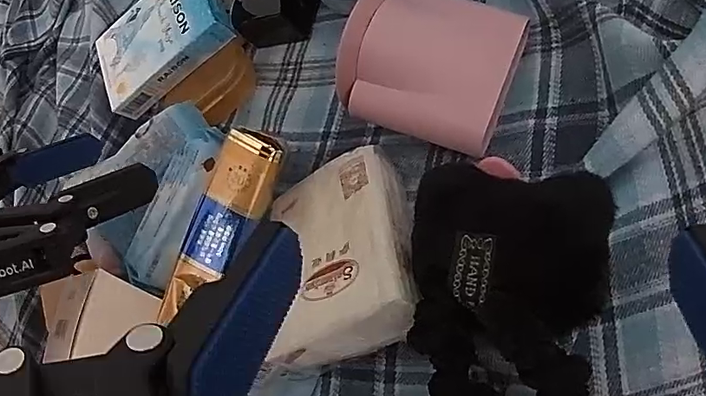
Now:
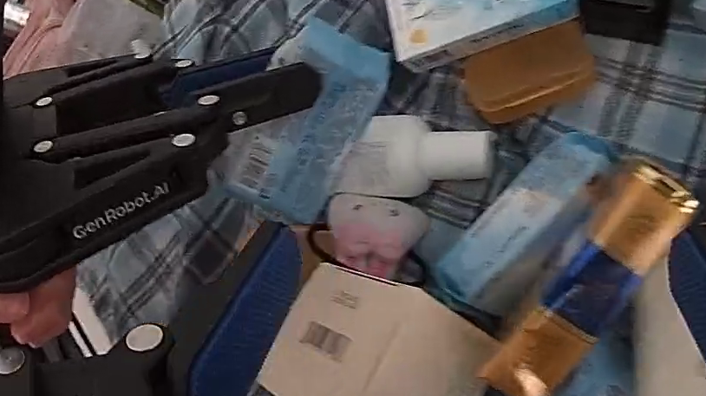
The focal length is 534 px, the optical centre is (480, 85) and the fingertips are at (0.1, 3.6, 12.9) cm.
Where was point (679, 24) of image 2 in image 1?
[323, 16]
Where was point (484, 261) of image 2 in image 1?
[146, 246]
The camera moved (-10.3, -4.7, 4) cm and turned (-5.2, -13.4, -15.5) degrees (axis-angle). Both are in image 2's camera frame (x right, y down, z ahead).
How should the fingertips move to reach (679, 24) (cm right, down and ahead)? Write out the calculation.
Match in image 1: (323, 16)
Lens distortion: too large to triangulate
Estimated depth ~ 25.4 cm
Right of the camera ~ 10.0 cm
Down from the camera ~ -3.0 cm
From the fingertips = (right, down, depth) - fingertips = (10.0, -3.0, 25.4) - (0.1, 3.6, 12.9) = (9.9, -6.6, 12.5) cm
Between the fingers? no
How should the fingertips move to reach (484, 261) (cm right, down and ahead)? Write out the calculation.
Match in image 1: (146, 246)
Lens distortion: too large to triangulate
Estimated depth ~ 18.8 cm
Right of the camera ~ 0.1 cm
Down from the camera ~ 6.4 cm
From the fingertips = (right, down, depth) - fingertips = (0.1, 6.4, 18.8) - (0.1, 3.6, 12.9) = (0.0, 2.8, 5.9) cm
Between the fingers? no
